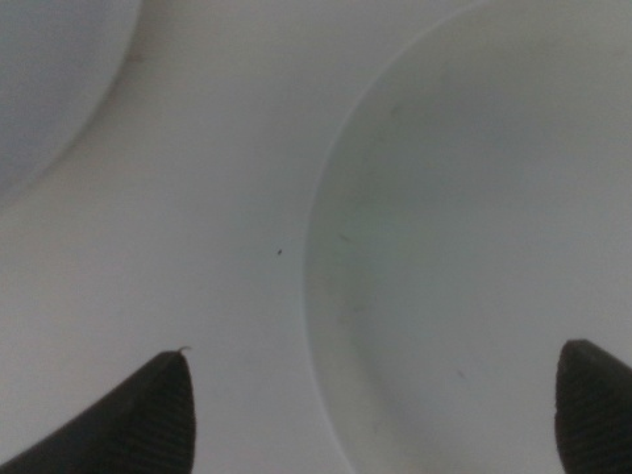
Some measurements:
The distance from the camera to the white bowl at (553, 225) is 184 mm.
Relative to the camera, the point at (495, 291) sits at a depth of 181 mm.
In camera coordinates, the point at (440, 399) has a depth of 176 mm.
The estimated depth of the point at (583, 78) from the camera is 190 mm.
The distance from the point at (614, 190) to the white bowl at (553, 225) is 24 mm.
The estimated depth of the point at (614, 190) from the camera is 186 mm.
